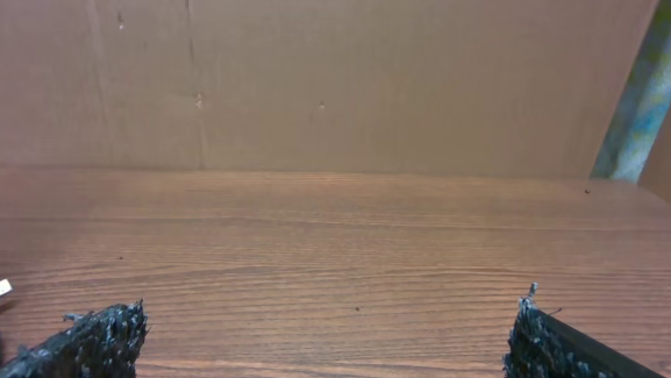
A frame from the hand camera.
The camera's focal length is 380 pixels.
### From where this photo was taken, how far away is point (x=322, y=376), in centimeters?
Approximately 28.5 centimeters.

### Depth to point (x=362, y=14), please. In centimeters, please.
Somewhere near 53.3 centimeters.

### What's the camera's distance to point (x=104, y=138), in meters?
Close to 0.600 meters.

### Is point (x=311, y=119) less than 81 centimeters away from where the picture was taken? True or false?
true

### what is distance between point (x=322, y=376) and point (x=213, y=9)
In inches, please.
About 19.3 inches.

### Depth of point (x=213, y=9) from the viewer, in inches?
Maybe 20.7 inches.

